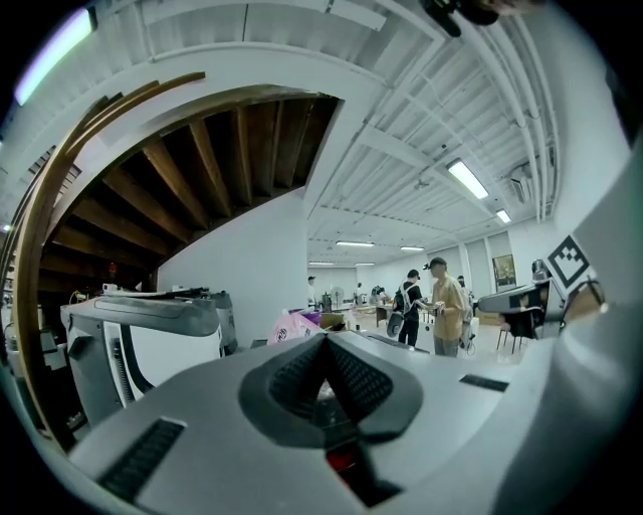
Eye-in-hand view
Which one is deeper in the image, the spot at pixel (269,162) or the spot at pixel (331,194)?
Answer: the spot at pixel (331,194)
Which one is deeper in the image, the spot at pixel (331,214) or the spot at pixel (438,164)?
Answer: the spot at pixel (331,214)
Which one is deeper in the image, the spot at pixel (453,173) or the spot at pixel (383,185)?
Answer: the spot at pixel (383,185)
